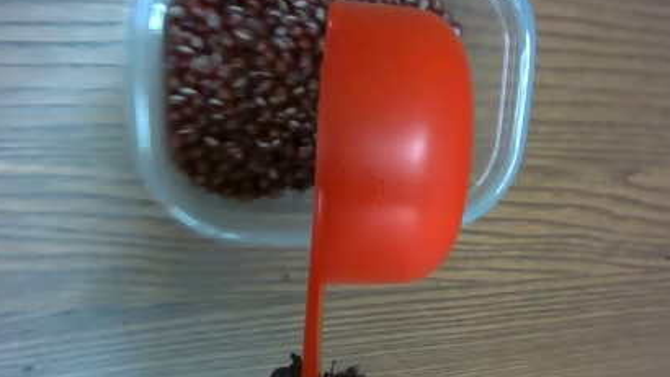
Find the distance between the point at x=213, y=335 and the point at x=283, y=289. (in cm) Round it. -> Taking depth into account, the point at x=213, y=335 and the point at x=283, y=289 are 4 centimetres apart.
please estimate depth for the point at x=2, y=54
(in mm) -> From where the picture was taken, the point at x=2, y=54 is about 227 millimetres away.
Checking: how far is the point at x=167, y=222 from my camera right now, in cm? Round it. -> The point at x=167, y=222 lies at roughly 26 centimetres from the camera.
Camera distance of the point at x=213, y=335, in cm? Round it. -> The estimated depth of the point at x=213, y=335 from the camera is 28 centimetres.
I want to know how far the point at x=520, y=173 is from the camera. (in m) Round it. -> The range from the camera to the point at x=520, y=173 is 0.32 metres.
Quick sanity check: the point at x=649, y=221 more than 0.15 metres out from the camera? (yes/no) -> Yes
